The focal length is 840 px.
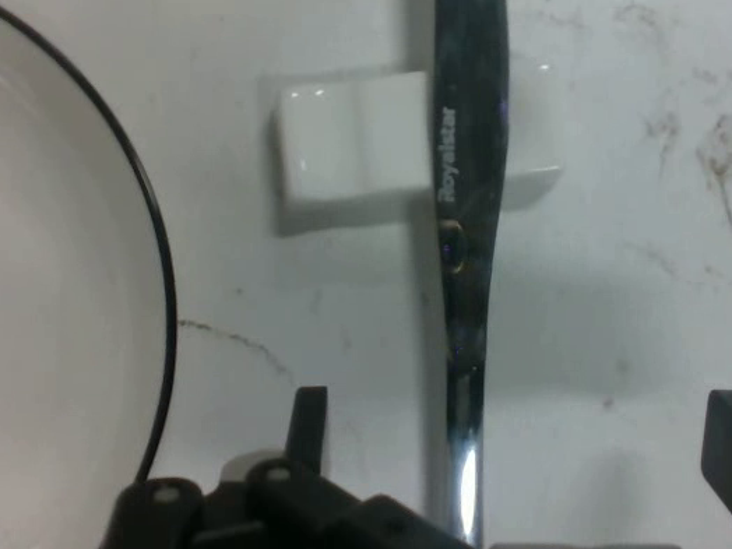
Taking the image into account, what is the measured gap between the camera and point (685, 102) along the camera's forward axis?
22.8cm

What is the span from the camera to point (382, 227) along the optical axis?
8.84 inches

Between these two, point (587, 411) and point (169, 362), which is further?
point (587, 411)

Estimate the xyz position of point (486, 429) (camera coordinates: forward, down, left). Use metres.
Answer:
(0.222, 0.041, -0.032)

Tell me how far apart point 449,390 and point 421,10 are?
10.3 centimetres

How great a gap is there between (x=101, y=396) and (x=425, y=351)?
0.275 feet

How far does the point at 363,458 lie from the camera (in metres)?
0.221

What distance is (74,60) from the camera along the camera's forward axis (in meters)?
0.226

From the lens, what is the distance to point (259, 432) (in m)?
0.221

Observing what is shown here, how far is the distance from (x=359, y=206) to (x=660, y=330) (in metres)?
0.086

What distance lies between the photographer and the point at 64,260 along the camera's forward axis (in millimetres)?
219

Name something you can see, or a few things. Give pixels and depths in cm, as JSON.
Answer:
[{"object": "knife", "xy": [464, 204], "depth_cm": 20.9}]

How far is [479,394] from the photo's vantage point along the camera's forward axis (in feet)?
0.708

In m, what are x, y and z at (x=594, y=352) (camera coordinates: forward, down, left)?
(0.224, 0.021, -0.060)

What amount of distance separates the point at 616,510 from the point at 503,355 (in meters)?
0.049

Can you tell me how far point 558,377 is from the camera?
0.223 metres
